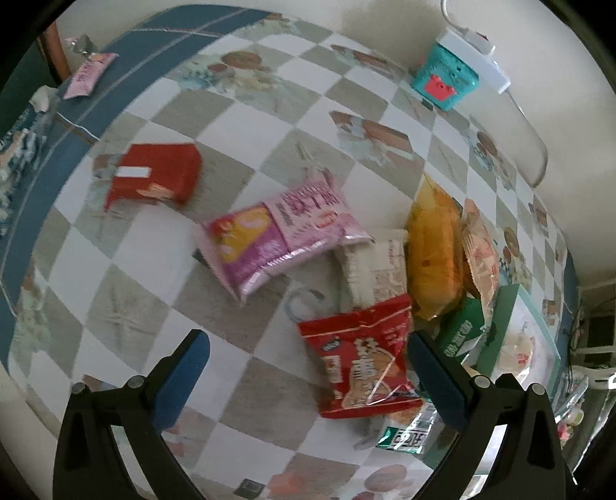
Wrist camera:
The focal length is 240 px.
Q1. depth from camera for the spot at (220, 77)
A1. 18.5 centimetres

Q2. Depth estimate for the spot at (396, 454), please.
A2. 16.0 centimetres

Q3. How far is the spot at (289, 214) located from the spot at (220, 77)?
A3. 19.9 centimetres

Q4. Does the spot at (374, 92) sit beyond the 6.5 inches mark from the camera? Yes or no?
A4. Yes

